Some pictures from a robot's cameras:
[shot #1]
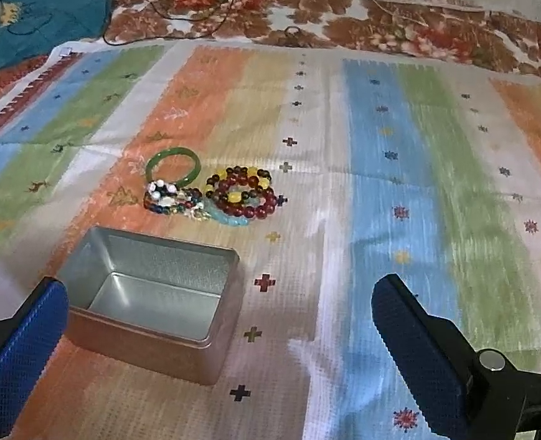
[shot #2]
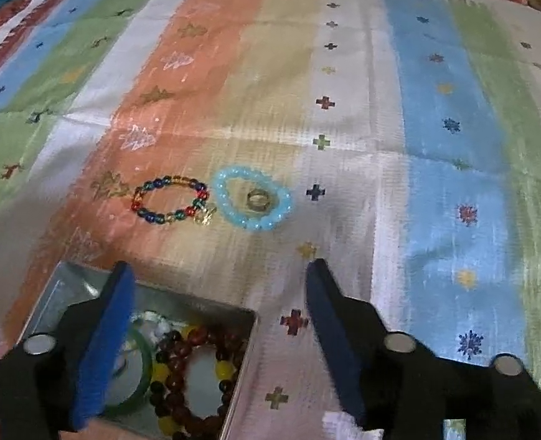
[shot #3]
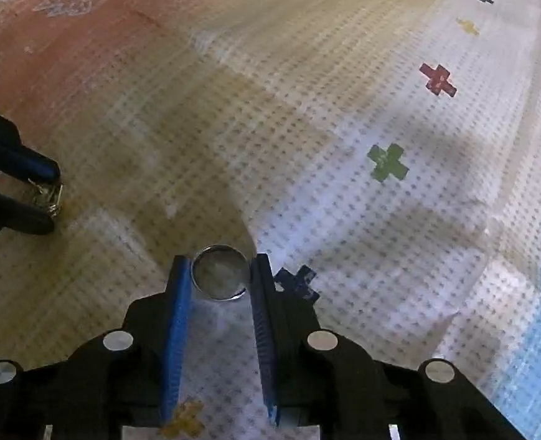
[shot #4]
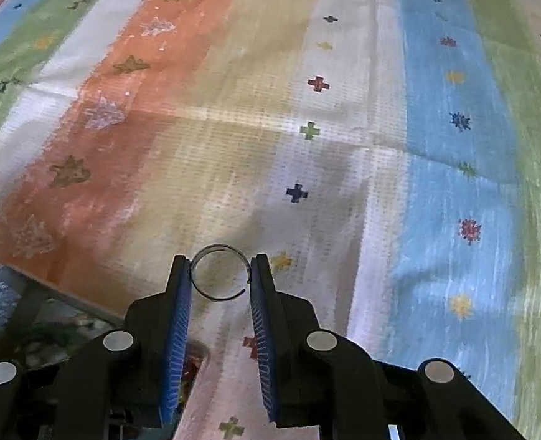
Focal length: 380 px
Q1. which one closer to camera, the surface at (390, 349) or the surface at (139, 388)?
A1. The surface at (139, 388)

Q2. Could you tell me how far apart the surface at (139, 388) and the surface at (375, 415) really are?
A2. ~4.7 cm

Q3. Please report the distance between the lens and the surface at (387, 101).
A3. ~32.9 cm

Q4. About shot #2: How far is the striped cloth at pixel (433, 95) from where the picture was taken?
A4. ~39.8 cm

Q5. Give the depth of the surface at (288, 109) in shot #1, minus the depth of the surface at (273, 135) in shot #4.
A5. 28.0 cm

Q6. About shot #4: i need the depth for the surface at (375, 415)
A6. ~6.2 cm

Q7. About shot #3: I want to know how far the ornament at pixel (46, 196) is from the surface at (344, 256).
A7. ~10.9 cm

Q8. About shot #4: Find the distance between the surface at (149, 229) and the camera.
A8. ~27.5 cm

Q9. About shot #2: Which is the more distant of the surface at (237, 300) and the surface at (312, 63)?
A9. The surface at (312, 63)

